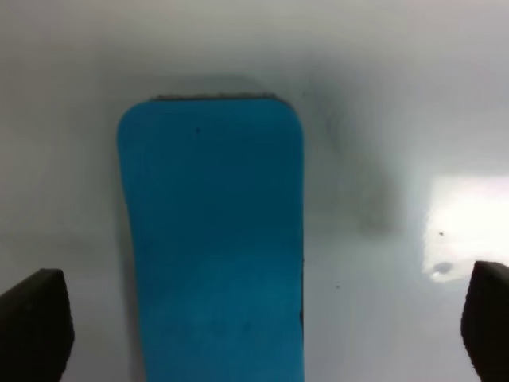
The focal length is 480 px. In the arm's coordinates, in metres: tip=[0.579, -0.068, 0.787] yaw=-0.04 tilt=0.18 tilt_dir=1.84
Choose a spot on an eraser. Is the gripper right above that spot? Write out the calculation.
Eraser: pixel (215, 239)
Where the gripper would land: (272, 280)
Offset right in the picture ≈ -0.017 m
Offset up in the picture ≈ 0.012 m
Picture right, in the arm's axes = (cos(yaw), sin(yaw)) = (cos(-0.04), sin(-0.04)) = (0.999, -0.040)
Picture up, in the arm's axes = (-sin(yaw), cos(yaw)) = (0.040, 0.999)
Move = offset right * picture right + offset up * picture up = -0.017 * (0.999, -0.040) + 0.012 * (0.040, 0.999) = (-0.017, 0.013) m
New position = tip + move = (0.579, -0.068) + (-0.017, 0.013) = (0.562, -0.055) m
Length of the move = sqrt((-0.017)^2 + 0.013^2) = 0.021 m
Lined up (within 0.02 m)? 0.021 >= 0.02, so no
